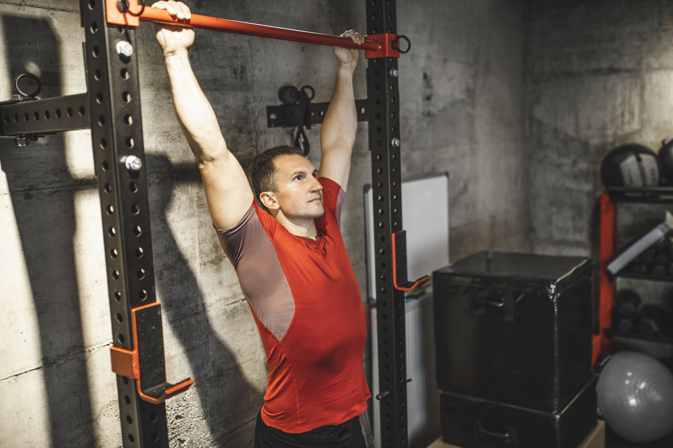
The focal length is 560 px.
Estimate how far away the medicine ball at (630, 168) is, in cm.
377.7
